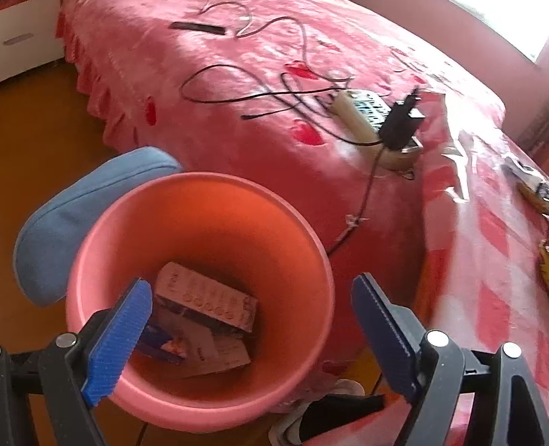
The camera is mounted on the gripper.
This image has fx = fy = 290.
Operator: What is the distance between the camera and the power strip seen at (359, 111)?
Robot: roughly 43.5 centimetres
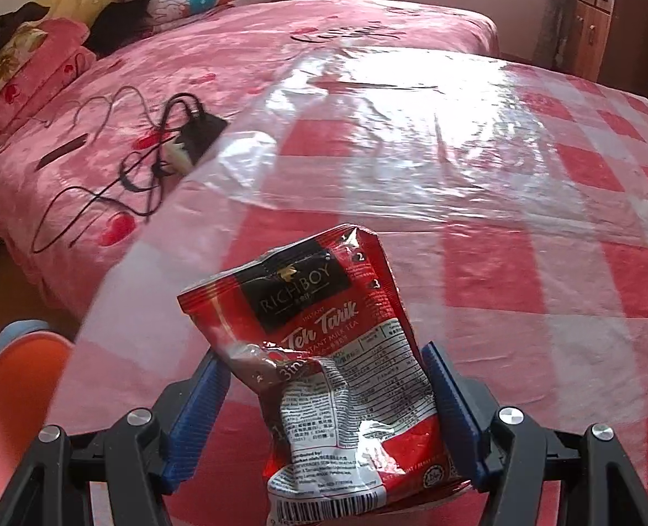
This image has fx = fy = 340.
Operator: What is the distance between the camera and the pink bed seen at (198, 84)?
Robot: roughly 64.0 centimetres
